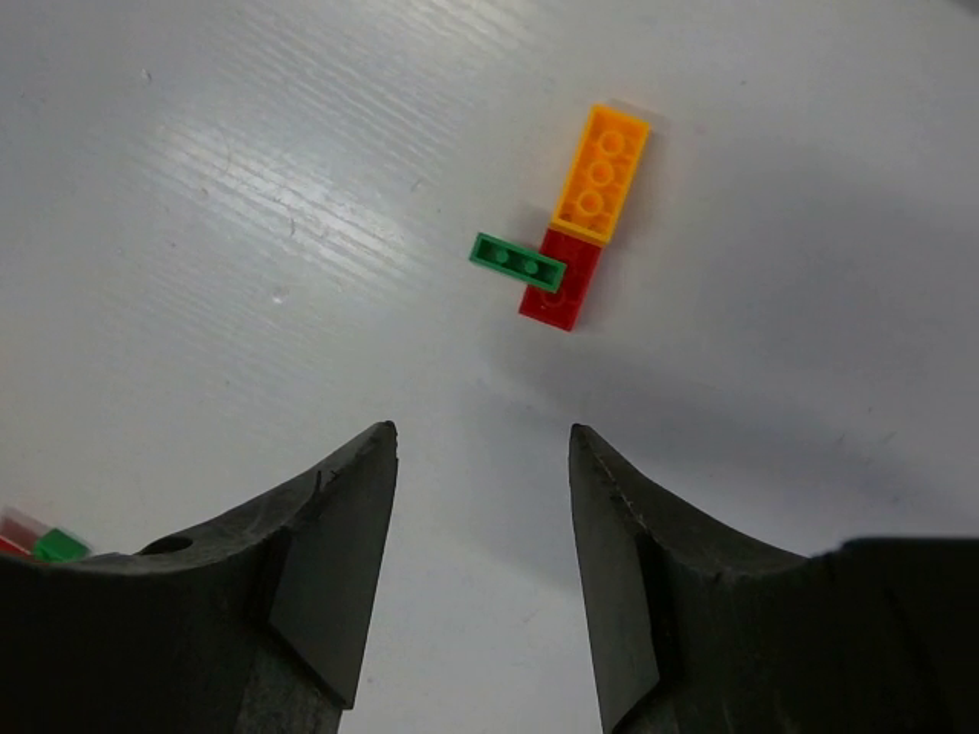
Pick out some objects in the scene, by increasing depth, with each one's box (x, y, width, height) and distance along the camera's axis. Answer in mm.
orange toy brick: [551, 106, 101, 142], 153 mm
green toy brick: [470, 232, 96, 62], 159 mm
red toy brick: [519, 228, 82, 102], 165 mm
green toy brick: [32, 529, 58, 34], 241 mm

